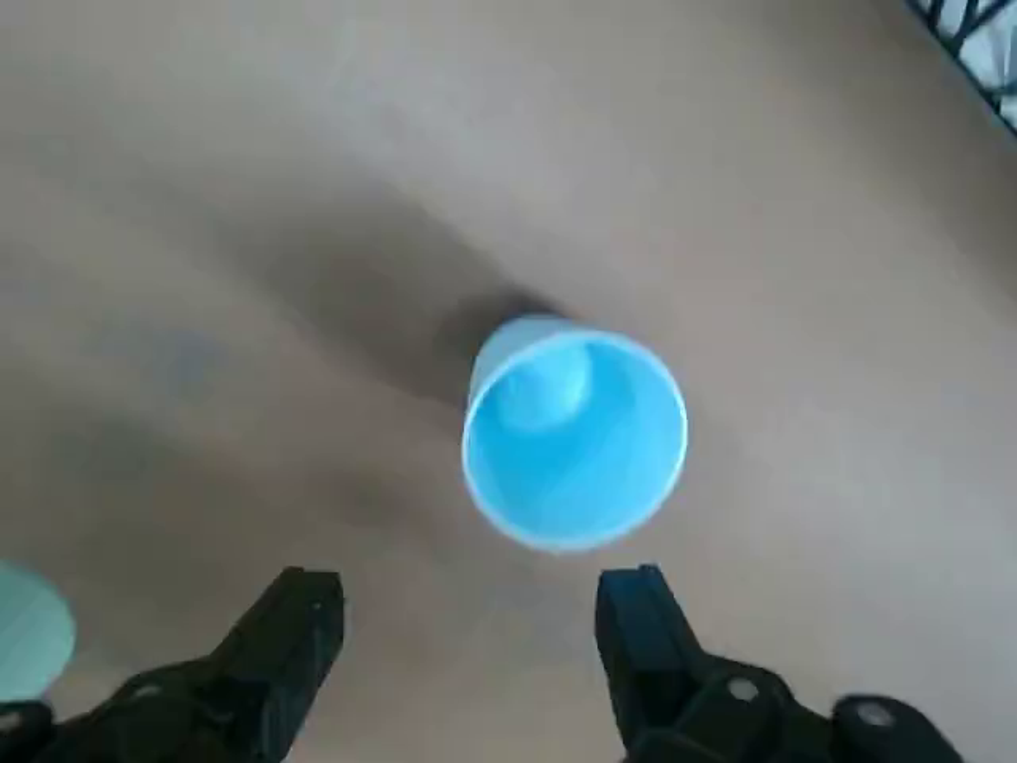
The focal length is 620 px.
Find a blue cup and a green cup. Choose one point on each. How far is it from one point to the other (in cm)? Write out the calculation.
Blue cup: at (577, 433), depth ≈ 27.0 cm
Green cup: at (24, 636), depth ≈ 26.9 cm
Difference across the image ≈ 25.9 cm
Depth difference = 27.0 − 26.9 = 0.1 cm
Straight-line distance = √(difference across the image² + depth difference²) = √(25.9² + 0.1²) = 25.9 cm
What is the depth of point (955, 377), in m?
0.313
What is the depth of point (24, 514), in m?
0.265
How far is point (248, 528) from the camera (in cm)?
28.3
